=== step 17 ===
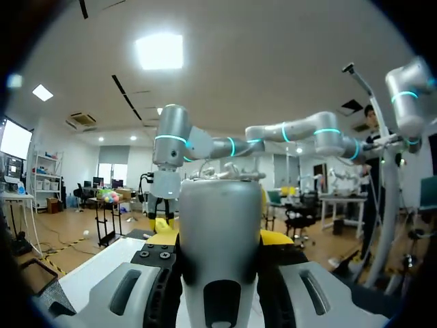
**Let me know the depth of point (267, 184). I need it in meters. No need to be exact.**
That's 5.0 metres.

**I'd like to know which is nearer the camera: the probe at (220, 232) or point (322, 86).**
the probe at (220, 232)

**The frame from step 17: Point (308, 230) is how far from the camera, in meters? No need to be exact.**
It's 2.6 metres away.

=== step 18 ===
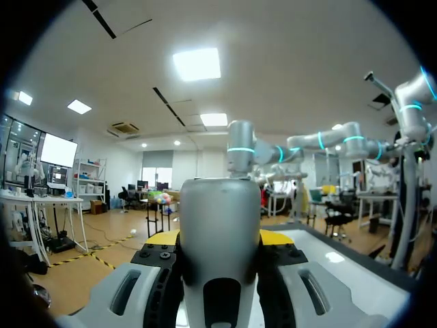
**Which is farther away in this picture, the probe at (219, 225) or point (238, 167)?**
I'd go with point (238, 167).

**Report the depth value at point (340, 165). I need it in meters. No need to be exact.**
4.0 metres.

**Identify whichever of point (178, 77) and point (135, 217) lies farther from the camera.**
Point (135, 217), it's more distant.

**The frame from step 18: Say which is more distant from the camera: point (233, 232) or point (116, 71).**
Point (116, 71) is more distant.

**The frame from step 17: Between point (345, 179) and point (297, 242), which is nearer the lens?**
Point (297, 242) is closest.

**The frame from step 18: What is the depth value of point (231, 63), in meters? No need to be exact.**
Close to 1.6 metres.

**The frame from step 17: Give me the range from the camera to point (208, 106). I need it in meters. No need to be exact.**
Approximately 2.8 metres.

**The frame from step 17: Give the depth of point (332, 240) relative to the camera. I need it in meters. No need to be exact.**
About 1.8 metres.

